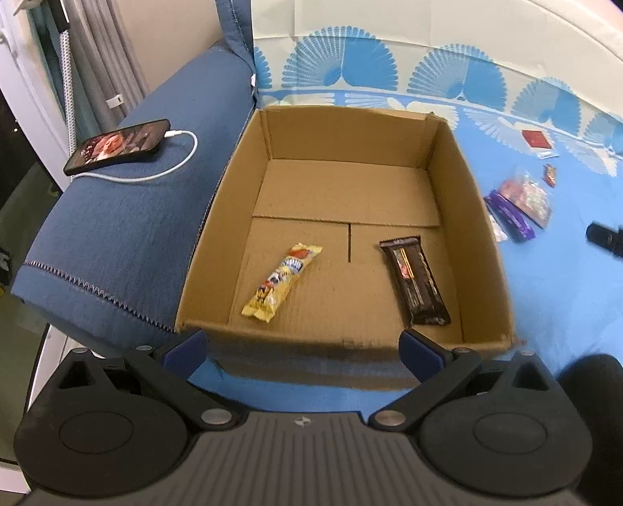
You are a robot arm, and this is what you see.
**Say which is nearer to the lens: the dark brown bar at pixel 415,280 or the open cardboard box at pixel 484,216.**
the open cardboard box

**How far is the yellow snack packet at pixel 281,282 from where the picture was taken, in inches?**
12.4 inches

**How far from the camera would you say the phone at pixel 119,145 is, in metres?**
0.310 metres

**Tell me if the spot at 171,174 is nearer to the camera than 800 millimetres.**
yes

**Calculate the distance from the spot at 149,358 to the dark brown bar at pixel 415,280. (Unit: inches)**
11.7 inches

